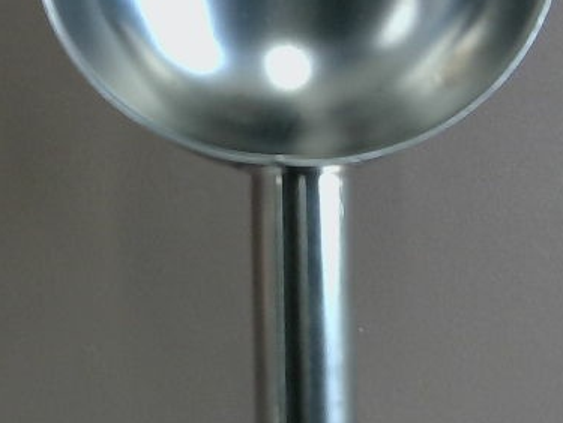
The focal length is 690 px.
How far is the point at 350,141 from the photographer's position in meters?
0.13

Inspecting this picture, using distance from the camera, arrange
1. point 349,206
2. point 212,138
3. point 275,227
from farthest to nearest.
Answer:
point 349,206 → point 212,138 → point 275,227

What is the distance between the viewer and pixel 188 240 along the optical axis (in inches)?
9.49

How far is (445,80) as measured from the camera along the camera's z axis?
136mm

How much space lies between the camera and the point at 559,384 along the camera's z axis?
0.25m

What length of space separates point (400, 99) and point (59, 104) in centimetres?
14.0

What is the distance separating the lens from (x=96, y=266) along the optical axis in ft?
0.79

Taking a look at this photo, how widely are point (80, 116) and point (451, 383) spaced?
0.16 metres

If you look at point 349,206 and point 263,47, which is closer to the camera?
point 263,47

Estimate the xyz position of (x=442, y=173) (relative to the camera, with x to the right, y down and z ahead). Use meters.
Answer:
(0.056, -0.013, 0.244)

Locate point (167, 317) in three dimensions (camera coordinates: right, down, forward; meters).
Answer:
(-0.040, 0.037, 0.243)

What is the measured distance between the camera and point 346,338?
0.363 feet

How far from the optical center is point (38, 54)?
231mm

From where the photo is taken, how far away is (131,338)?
243mm

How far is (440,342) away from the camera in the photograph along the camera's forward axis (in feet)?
0.82

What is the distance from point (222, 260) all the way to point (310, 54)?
115mm

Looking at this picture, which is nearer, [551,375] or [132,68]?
[132,68]

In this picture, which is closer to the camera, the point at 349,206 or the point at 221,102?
the point at 221,102

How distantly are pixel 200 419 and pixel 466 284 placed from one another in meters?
0.10

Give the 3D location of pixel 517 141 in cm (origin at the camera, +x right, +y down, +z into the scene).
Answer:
(8.1, -2.4, 24.5)

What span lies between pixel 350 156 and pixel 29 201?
15.2cm

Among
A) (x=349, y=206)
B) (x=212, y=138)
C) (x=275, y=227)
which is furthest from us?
(x=349, y=206)
